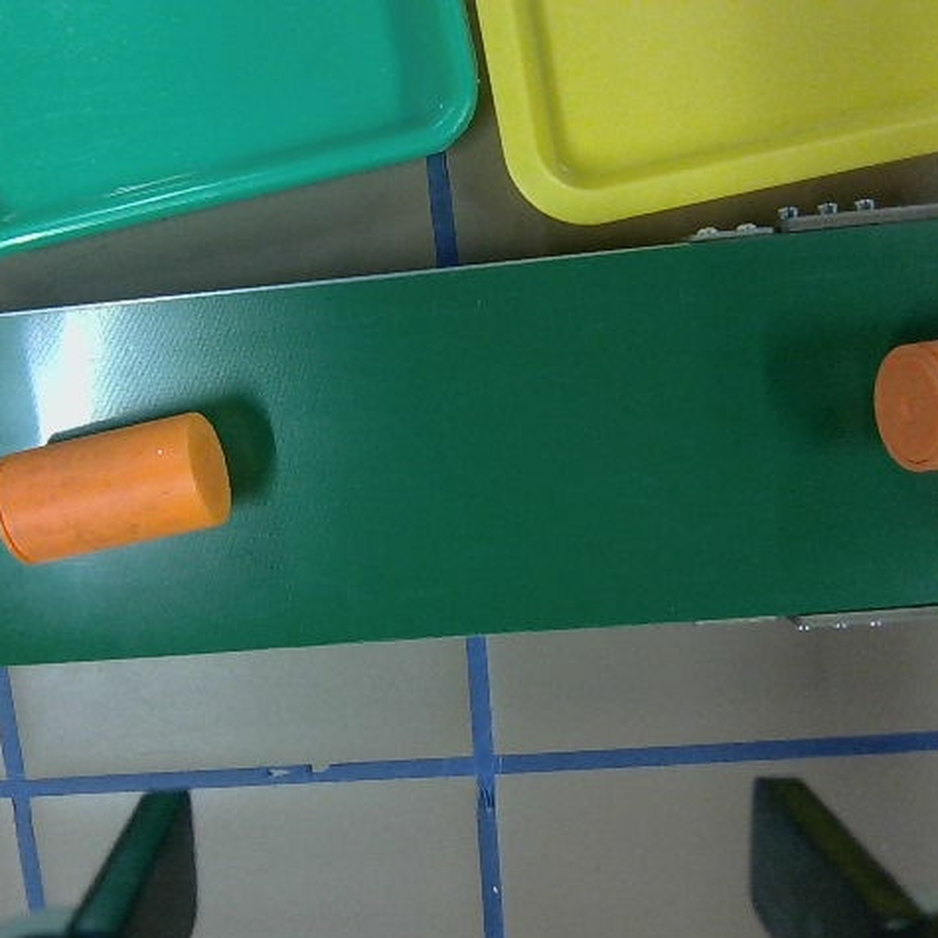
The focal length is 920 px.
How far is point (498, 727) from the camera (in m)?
0.460
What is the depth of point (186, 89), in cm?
41.9
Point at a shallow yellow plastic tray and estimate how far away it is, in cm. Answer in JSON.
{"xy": [638, 107], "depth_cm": 40.6}
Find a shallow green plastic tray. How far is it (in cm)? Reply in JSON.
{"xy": [64, 119], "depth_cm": 42.5}
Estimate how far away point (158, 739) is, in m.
0.474
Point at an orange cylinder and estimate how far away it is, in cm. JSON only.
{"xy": [143, 482], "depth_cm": 35.2}
